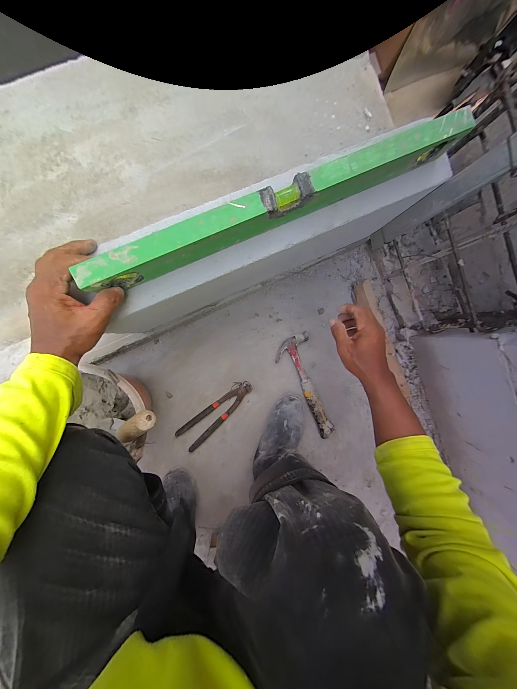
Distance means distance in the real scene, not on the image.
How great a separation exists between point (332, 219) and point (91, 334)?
35.3 cm

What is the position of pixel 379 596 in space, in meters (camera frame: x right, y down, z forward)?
(0.073, 0.153, 0.132)

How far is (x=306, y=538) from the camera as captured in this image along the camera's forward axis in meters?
0.162

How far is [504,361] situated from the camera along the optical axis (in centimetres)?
37.0

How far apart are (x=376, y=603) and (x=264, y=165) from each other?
0.730m

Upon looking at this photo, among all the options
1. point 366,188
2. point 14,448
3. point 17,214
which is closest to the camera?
point 14,448

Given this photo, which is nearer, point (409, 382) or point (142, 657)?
point (142, 657)

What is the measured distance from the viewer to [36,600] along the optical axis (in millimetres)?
208

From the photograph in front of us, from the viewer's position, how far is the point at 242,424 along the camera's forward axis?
0.573m

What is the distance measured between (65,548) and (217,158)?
73.0 cm

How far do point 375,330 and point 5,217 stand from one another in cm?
79.4

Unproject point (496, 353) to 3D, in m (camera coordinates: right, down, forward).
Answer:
(0.414, 0.016, 0.379)

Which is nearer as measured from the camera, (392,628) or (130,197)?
(392,628)

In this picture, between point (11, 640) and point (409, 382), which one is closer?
point (11, 640)

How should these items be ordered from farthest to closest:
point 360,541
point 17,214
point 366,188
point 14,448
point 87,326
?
1. point 17,214
2. point 366,188
3. point 87,326
4. point 14,448
5. point 360,541

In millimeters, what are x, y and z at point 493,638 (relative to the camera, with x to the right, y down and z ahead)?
(166, 208, 154)

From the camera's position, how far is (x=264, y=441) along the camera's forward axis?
20.69 inches

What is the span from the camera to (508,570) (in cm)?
21.2

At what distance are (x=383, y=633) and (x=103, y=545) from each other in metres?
0.277

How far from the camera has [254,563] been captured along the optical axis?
16.5cm

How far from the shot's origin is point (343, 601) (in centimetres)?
12.9

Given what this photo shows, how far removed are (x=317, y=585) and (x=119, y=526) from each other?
0.798 feet

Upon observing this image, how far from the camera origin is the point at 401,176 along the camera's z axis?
1.057ft
